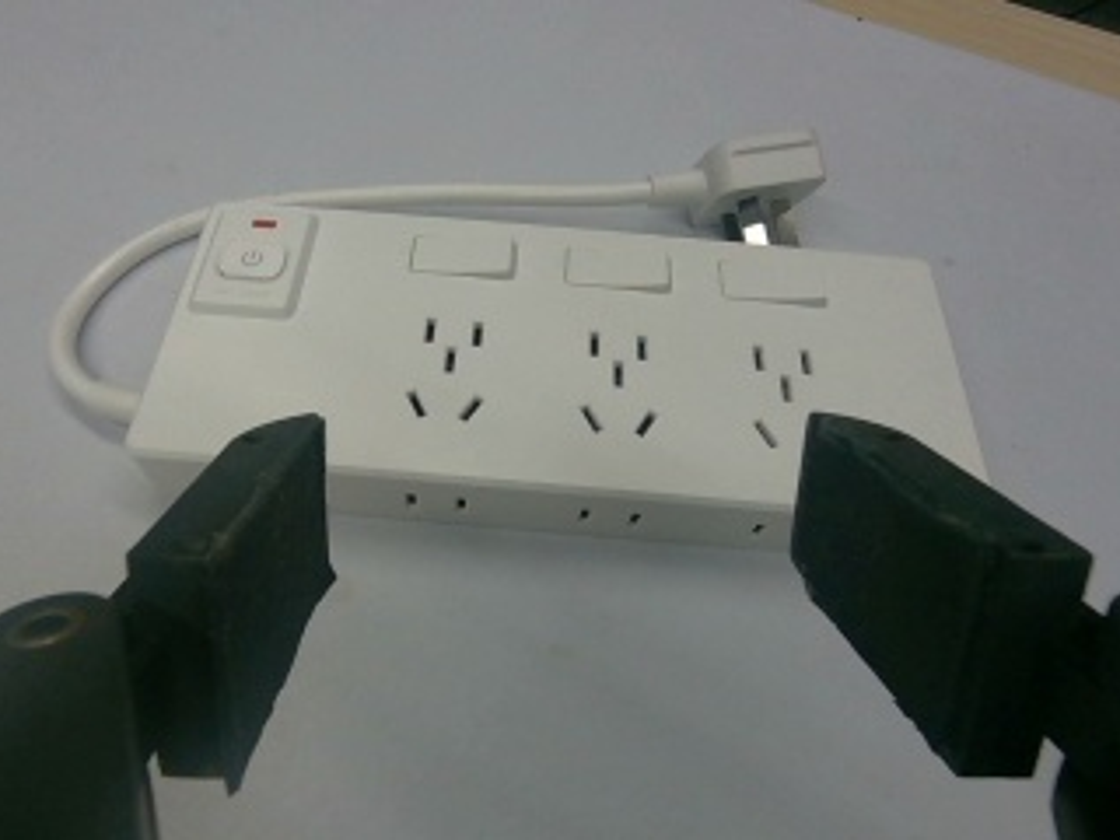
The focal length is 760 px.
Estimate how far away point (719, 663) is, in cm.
18.3
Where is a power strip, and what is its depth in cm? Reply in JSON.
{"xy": [568, 379], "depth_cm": 19.5}
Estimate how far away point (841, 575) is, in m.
0.090
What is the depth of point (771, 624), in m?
0.188
